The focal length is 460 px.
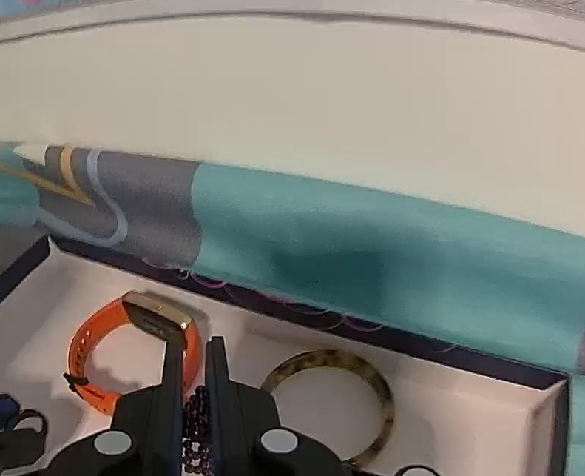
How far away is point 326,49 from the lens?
0.215 meters

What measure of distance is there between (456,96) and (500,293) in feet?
0.345

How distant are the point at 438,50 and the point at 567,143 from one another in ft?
0.259

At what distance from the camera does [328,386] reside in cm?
20.1

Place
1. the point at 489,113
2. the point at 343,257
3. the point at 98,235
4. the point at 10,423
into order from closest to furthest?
1. the point at 10,423
2. the point at 489,113
3. the point at 343,257
4. the point at 98,235

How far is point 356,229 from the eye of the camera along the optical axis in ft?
0.811

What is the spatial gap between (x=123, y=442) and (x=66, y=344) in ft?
0.582

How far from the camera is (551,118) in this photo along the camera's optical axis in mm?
191

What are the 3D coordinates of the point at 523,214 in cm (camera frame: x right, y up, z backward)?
(12.7, 1.3, -22.4)

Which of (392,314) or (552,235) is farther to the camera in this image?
(392,314)

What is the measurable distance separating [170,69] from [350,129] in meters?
0.113

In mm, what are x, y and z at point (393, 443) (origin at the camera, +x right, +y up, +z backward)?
(47, -86, -178)

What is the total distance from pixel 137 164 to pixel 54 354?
139 millimetres

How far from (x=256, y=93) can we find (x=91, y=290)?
0.151m

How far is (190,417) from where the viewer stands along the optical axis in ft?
0.350

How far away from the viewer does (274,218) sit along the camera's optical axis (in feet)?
0.862

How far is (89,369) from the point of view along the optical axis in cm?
20.8

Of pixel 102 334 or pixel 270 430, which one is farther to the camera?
pixel 102 334

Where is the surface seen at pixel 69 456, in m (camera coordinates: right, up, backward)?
(-0.036, -0.038, -0.064)

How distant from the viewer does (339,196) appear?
9.88 inches

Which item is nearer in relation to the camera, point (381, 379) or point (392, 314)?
point (381, 379)

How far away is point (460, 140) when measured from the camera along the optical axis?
0.713 ft

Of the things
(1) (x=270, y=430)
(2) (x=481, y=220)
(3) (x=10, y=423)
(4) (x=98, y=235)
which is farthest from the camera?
(4) (x=98, y=235)
